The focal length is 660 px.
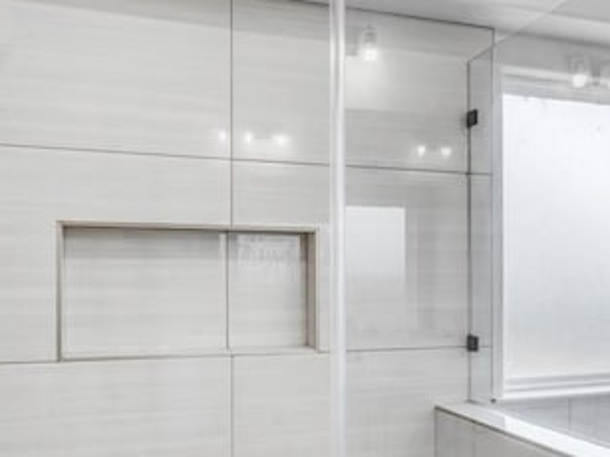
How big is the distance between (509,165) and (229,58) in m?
0.85

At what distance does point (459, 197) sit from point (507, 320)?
266 millimetres

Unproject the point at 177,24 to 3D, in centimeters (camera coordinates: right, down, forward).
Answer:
(-32, -51, 178)

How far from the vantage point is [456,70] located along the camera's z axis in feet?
4.18

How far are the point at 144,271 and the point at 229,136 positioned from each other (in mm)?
420

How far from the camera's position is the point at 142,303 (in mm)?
1744

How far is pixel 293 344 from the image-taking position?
1840mm

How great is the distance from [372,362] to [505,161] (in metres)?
0.48

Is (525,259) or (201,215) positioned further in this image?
(201,215)

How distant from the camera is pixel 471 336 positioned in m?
1.24

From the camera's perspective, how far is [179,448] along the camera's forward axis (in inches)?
66.8

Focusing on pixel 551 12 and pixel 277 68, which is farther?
pixel 277 68

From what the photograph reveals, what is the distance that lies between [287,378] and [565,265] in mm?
808

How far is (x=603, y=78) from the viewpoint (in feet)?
4.58

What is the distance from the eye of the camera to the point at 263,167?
1.81 meters

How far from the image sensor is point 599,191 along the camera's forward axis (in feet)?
4.51

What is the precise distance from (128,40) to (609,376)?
4.60ft

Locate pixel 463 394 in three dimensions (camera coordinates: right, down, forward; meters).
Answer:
(0.31, 0.32, 1.23)

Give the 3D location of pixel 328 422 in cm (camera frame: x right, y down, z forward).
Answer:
(7, 54, 180)

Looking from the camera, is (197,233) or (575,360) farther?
(197,233)

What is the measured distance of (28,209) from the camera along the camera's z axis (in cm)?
166
